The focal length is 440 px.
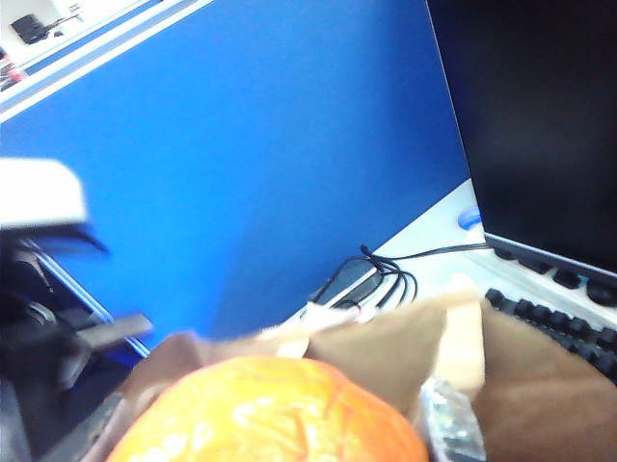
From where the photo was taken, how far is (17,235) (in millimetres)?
155

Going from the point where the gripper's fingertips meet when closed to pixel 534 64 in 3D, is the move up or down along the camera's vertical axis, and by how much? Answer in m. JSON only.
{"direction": "up", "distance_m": 0.148}

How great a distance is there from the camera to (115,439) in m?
0.089

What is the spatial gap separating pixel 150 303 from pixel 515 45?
504mm

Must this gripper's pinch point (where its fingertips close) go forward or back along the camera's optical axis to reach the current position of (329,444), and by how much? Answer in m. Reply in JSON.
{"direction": "back", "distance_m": 0.026}

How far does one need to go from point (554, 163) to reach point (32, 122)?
0.492 m

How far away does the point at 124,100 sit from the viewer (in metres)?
0.485

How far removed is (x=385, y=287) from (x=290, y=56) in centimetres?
35.6

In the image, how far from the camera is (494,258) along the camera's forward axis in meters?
0.609

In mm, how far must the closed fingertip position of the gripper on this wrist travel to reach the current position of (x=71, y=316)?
179

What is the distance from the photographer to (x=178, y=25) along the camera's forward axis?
1.601 ft

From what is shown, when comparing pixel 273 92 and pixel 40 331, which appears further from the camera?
pixel 273 92

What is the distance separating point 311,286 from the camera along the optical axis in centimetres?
70.6

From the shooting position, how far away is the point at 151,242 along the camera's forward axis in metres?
0.553

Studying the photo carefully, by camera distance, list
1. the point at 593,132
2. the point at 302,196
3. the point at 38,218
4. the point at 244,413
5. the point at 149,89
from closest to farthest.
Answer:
the point at 244,413 → the point at 38,218 → the point at 593,132 → the point at 149,89 → the point at 302,196

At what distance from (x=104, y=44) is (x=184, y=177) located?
6.48 inches

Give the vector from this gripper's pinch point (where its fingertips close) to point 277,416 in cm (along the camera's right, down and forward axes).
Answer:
(0.3, -0.6, -2.2)

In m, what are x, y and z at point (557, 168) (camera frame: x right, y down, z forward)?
(0.191, -0.048, 0.346)

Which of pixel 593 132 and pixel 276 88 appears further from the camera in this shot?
pixel 276 88

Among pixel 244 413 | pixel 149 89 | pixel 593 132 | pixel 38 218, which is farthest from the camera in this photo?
pixel 149 89

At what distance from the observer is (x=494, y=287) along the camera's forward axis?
57.8 centimetres

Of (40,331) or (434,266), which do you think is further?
(434,266)

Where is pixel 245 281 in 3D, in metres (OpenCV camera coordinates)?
(-0.101, 0.076, 0.641)

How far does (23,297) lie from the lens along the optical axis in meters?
0.200

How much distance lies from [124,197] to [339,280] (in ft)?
1.154

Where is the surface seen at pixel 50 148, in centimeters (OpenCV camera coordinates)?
(-27.8, -8.6, 46.5)

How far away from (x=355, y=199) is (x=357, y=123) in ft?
0.387
